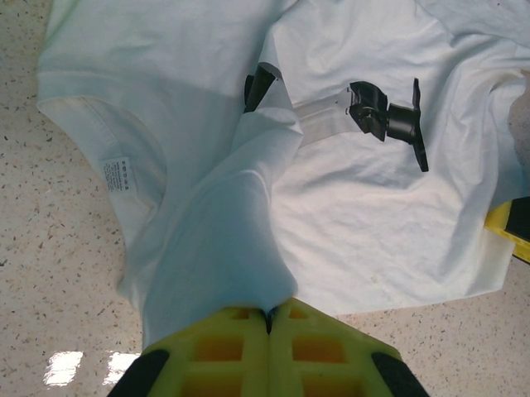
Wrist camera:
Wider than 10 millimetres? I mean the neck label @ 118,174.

Yes.

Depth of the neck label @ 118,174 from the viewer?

0.263 metres.

